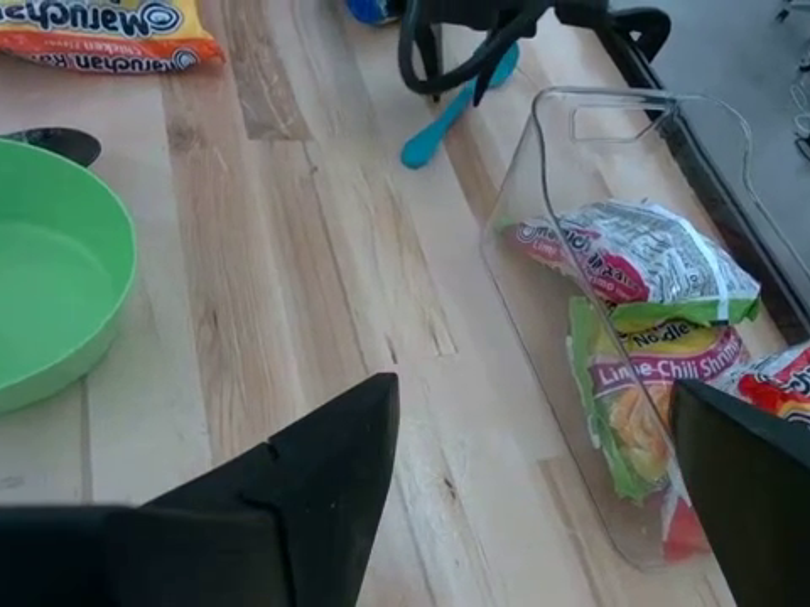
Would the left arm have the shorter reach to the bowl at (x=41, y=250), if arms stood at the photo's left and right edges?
yes

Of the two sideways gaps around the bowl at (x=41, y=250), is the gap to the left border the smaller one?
yes

